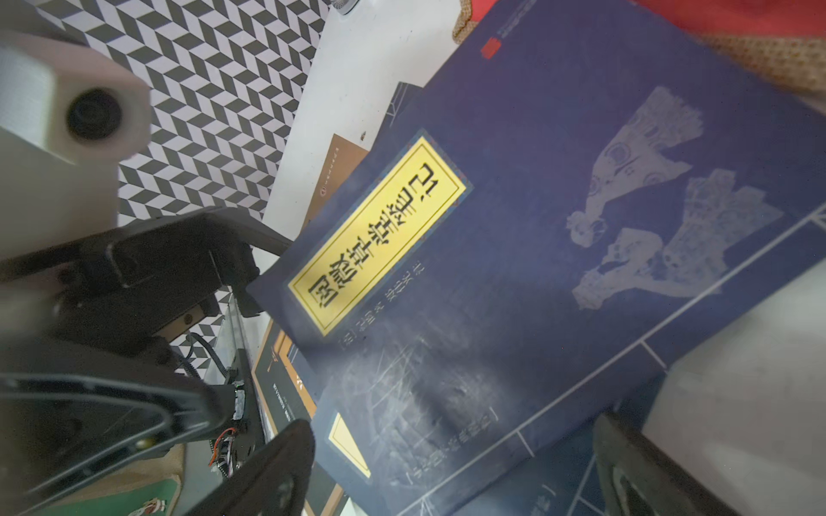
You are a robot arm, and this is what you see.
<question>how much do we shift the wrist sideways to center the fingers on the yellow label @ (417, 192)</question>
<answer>5 mm to the left to line up with the yellow label @ (417, 192).</answer>
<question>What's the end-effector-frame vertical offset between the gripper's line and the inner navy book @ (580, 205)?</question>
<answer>Approximately 62 mm up.</answer>
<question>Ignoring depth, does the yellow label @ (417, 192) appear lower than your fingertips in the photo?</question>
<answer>No.</answer>
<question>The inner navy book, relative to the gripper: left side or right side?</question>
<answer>Right.</answer>
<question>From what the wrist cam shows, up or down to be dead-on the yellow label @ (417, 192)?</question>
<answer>The answer is up.</answer>
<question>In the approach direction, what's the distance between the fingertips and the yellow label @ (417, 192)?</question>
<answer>57 mm along the approach axis.</answer>
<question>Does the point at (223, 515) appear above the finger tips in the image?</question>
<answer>No.</answer>
